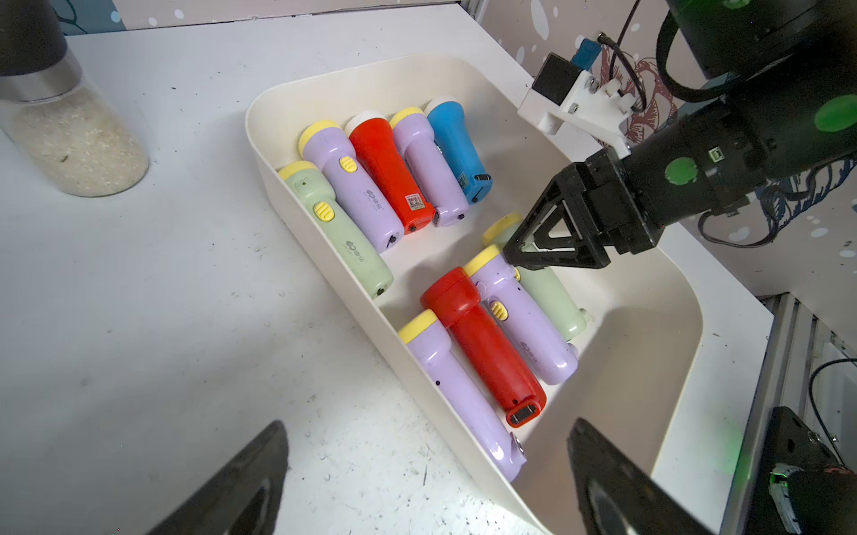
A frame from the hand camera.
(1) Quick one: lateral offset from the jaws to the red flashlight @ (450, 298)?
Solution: Right 1.9 cm.
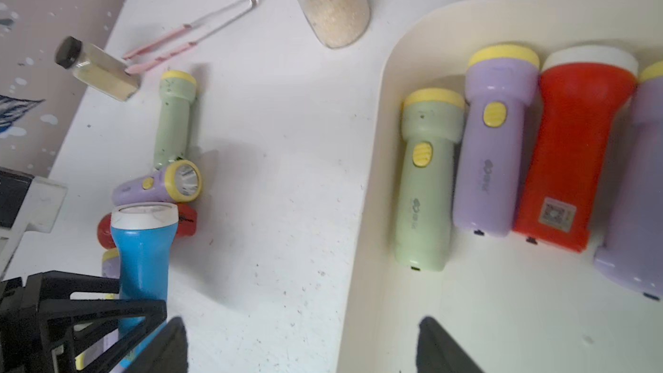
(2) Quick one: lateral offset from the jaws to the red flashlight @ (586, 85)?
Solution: Right 17.0 cm.
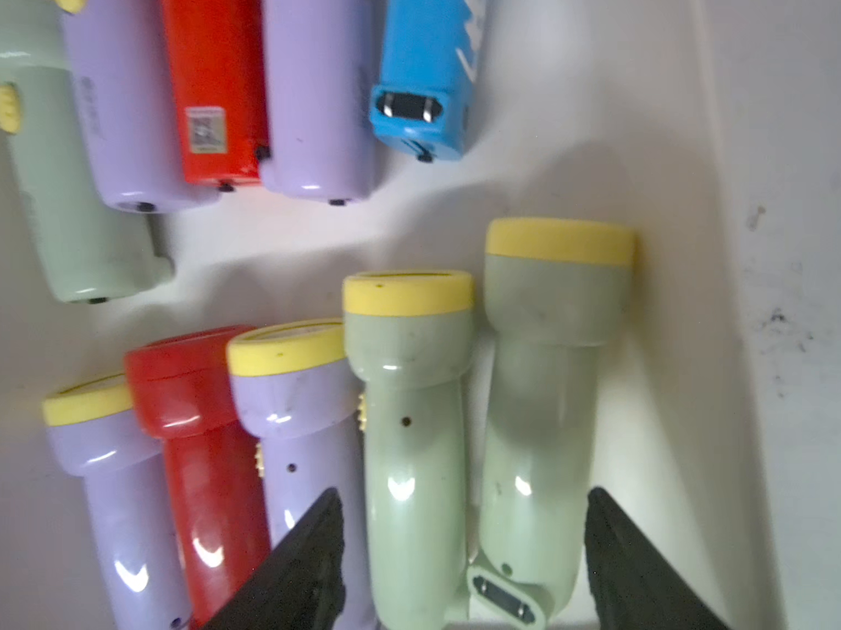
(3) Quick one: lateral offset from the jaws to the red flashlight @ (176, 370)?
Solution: Left 10.6 cm.
